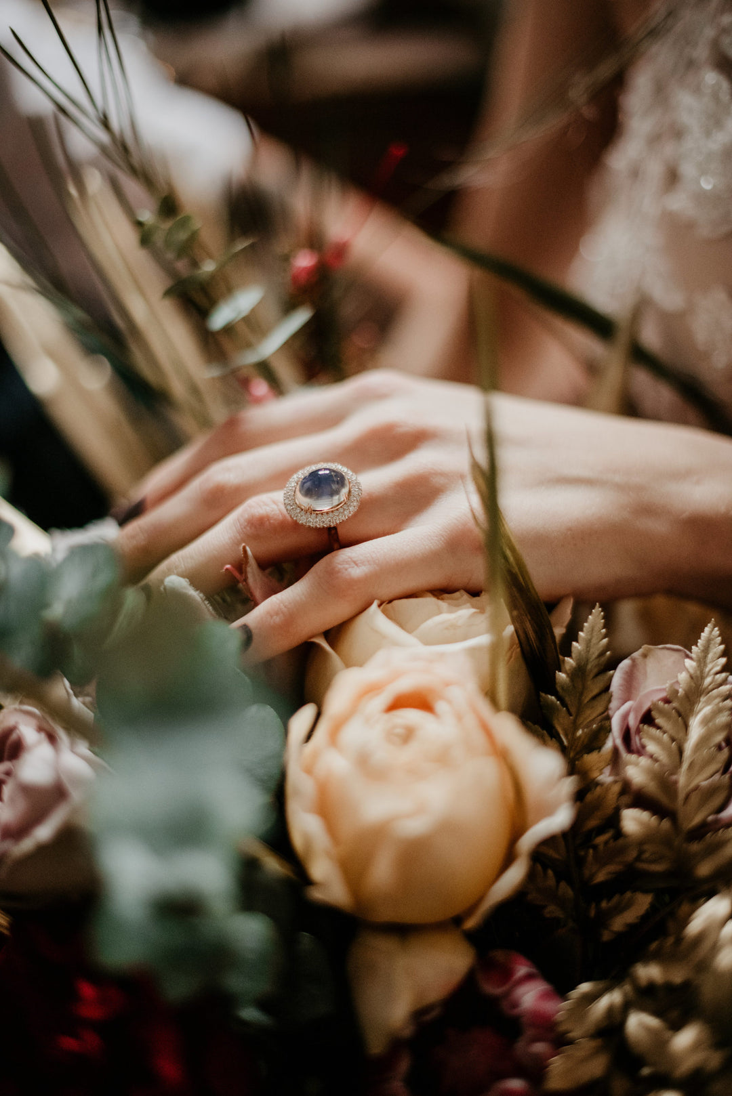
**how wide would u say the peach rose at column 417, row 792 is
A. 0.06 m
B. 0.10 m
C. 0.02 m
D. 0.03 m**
A. 0.06 m

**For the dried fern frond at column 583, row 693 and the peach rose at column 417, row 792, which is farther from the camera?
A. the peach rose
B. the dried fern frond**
B. the dried fern frond

